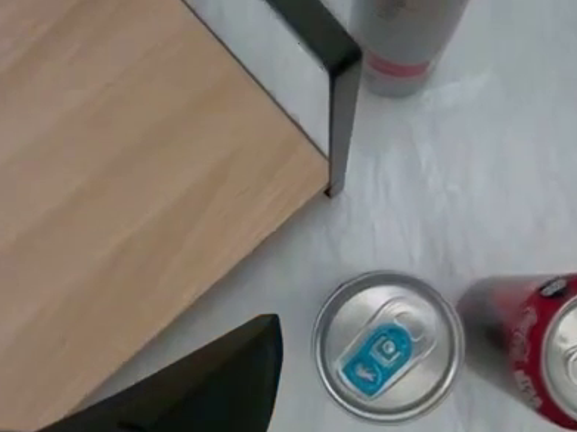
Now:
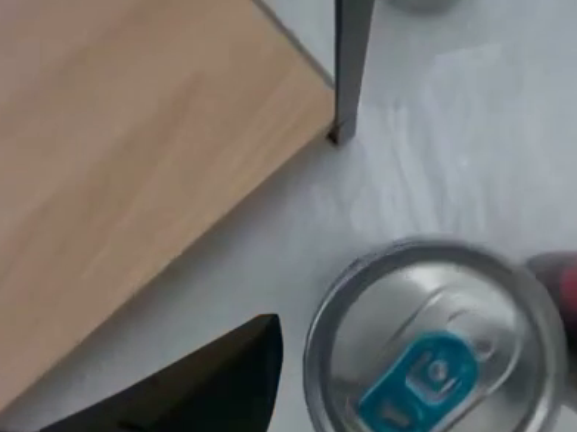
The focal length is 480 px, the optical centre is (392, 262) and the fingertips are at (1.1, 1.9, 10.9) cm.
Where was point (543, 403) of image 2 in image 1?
[454, 366]
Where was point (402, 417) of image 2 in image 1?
[368, 375]
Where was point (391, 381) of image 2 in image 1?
[362, 353]
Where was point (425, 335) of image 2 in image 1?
[382, 326]
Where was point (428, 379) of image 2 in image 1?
[383, 352]
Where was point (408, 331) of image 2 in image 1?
[372, 323]
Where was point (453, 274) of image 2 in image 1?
[399, 292]
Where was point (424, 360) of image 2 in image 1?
[381, 341]
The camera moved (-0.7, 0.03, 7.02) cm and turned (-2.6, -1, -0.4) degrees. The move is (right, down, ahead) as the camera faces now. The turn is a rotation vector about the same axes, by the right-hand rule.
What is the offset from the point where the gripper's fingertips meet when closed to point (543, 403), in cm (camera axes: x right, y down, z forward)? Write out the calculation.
Match in image 1: (454, 366)
Lens distortion: small
With the camera's turn undone = (454, 366) rotated by (2.6, 1, 0.4) degrees = (461, 344)
Shift in x = 461 - 543 = -82 px
Pixels from centre = 461 - 392 = 69 px
Depth = (focal length · move right - pixels from centre · move ahead) / shift = (480 · (-0.7) - 69 · 7.02) / (-82) = (-336 - 484.38) / (-82) = -820.38 / (-82) = 10.0 cm
Right of the camera = (x - centre x) · depth / focal length = (543 - 392) · 10.0 / 480 = 3.1 cm
Down from the camera = (y - centre y) · depth / focal length = (403 - 262) · 10.0 / 480 = 2.9 cm
From the fingertips = (right, down, depth) - fingertips = (3.1, 2.9, 10.0) - (1.1, 1.9, 10.9) = (2.0, 1.0, -0.9) cm
Between the fingers? maybe
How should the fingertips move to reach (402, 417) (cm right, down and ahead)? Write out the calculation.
Match in image 1: (368, 375)
Lens distortion: small
With the camera's turn undone = (368, 375) rotated by (2.6, 1, 0.4) degrees = (376, 352)
Shift in y = 352 - 417 = -65 px
Pixels from centre = 352 - 262 = 90 px
Depth = (focal length · move down - pixels from centre · move ahead) / shift = (480 · 0.03 - 90 · 7.02) / (-65) = (14.4 - 631.8) / (-65) = -617.4 / (-65) = 9.5 cm
Right of the camera = (x - centre x) · depth / focal length = (402 - 392) · 9.5 / 480 = 0.2 cm
Down from the camera = (y - centre y) · depth / focal length = (417 - 262) · 9.5 / 480 = 3.1 cm
From the fingertips = (right, down, depth) - fingertips = (0.2, 3.1, 9.5) - (1.1, 1.9, 10.9) = (-0.9, 1.2, -1.4) cm
Between the fingers? yes
